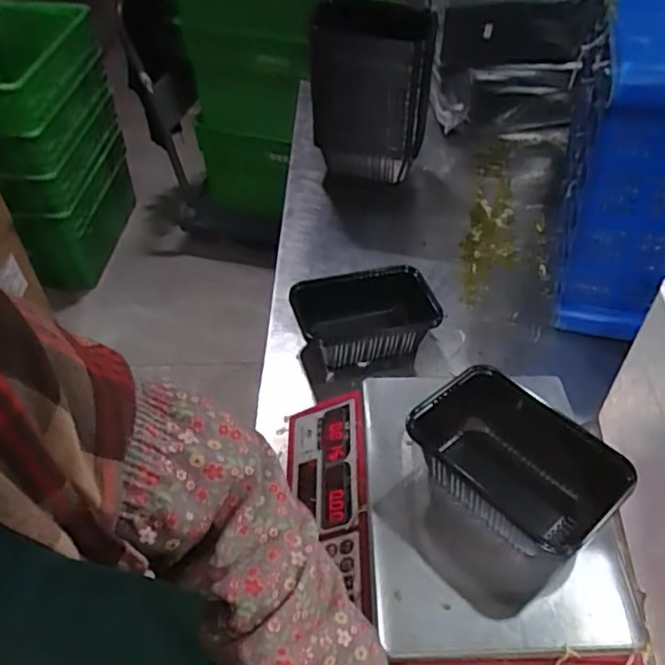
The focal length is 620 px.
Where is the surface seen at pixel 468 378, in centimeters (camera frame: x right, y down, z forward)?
(13.2, 4.5, 59.8)

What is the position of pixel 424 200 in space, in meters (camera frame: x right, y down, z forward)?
(0.176, -0.245, 1.195)

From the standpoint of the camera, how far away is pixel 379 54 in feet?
3.171

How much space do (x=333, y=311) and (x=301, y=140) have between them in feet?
1.572

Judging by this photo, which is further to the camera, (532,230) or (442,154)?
(442,154)

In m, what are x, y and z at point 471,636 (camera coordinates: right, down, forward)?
(0.111, 0.243, 0.473)

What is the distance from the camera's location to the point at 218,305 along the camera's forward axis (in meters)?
2.208

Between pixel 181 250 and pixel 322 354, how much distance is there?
155.0 centimetres

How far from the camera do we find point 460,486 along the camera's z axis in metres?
0.563

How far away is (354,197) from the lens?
1210mm

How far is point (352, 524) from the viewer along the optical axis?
58.6 centimetres

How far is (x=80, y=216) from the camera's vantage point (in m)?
2.082

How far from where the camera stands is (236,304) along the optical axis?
2196mm

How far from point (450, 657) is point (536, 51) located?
1.117 metres

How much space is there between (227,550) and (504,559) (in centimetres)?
27.4

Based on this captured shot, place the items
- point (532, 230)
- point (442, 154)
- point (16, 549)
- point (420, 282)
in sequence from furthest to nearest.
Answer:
point (442, 154) > point (532, 230) > point (420, 282) > point (16, 549)

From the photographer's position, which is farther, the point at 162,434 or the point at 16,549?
the point at 162,434

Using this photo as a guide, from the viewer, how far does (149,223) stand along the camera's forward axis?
2.580 m

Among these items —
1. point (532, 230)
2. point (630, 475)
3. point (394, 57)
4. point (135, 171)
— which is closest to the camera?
point (630, 475)

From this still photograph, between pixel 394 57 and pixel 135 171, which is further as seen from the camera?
pixel 135 171

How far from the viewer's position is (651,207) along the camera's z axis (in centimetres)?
73.8

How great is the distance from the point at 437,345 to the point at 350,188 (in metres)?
0.456

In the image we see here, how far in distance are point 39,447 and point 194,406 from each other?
0.110 metres
